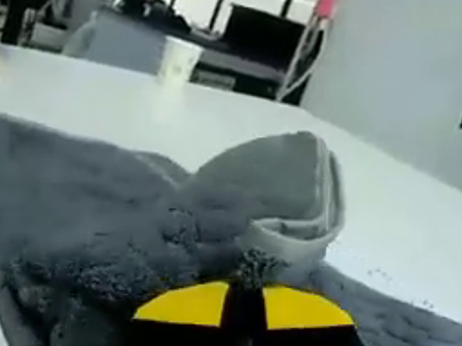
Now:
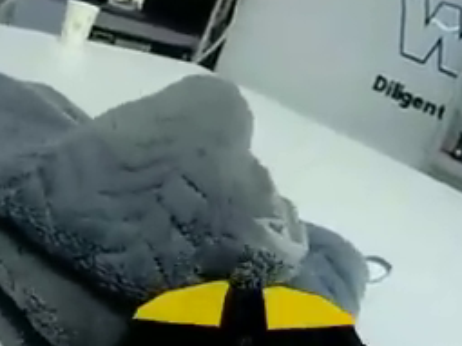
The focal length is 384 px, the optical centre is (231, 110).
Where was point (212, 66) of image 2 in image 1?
[298, 101]
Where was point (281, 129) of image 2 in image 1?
[403, 191]
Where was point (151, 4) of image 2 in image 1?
[232, 34]
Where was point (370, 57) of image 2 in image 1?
[457, 94]
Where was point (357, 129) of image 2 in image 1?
[443, 169]
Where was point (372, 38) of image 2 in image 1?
[459, 74]
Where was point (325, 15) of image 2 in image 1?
[412, 50]
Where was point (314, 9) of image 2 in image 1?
[401, 44]
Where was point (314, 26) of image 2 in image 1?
[401, 61]
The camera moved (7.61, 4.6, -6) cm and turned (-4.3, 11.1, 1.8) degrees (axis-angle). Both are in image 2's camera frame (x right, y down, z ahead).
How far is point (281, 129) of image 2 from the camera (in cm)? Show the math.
In image 1: (403, 191)
Lens distortion: too large to triangulate
Depth ≈ 67.6 cm
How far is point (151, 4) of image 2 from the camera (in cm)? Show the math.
In image 1: (232, 34)
Lens distortion: too large to triangulate
Depth ≈ 402.9 cm
